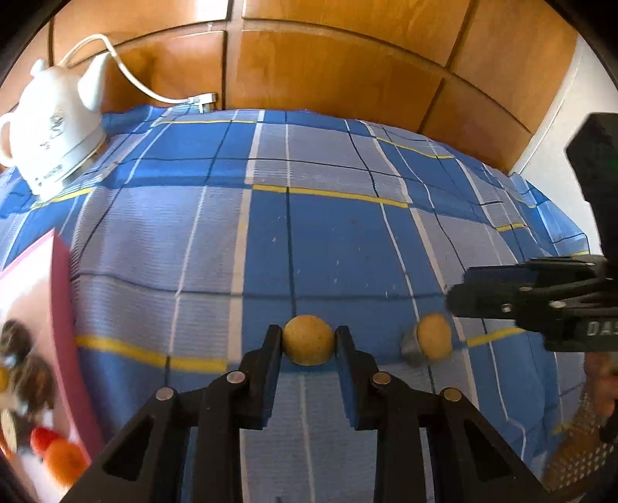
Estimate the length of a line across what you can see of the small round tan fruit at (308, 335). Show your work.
Actual span ≈ 2.6 cm
Edge pixels: (308, 314), (308, 366)
Span in the image = 366 - 314 = 52 px
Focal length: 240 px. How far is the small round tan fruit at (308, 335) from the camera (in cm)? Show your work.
Distance from the camera = focal length * actual span / span in the image = 240 * 2.6 / 52 = 12.0 cm
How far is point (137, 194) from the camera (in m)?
0.175
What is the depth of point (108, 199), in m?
0.163
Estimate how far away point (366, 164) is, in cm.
26.5
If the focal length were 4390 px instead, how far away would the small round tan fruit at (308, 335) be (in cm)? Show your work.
Distance from the camera = focal length * actual span / span in the image = 4390 * 2.6 / 52 = 219.5 cm
